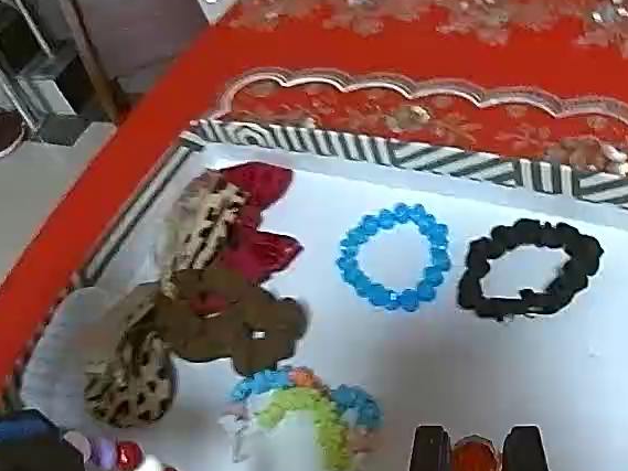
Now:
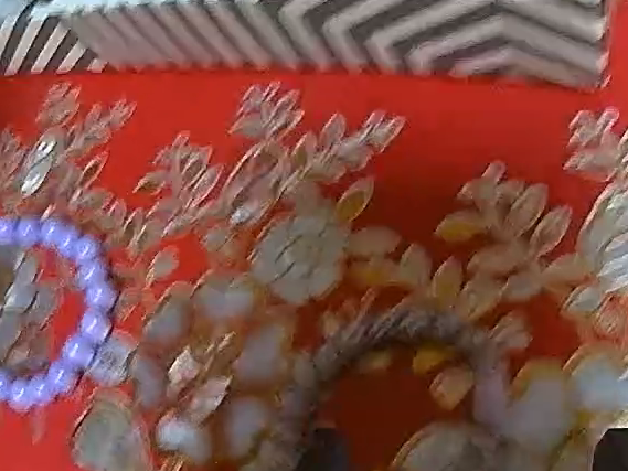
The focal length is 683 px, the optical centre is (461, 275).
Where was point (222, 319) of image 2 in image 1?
out of view
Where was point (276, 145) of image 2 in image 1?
out of view
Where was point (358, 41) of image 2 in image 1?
out of view
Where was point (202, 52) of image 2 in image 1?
out of view
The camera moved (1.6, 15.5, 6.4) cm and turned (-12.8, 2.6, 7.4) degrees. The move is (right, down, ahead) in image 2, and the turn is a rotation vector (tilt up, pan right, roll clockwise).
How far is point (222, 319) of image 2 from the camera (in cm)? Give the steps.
Match in image 1: out of view, so can't triangulate
Depth ~ 17.4 cm
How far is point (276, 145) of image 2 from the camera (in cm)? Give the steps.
Match in image 1: out of view, so can't triangulate
Depth ~ 19.2 cm
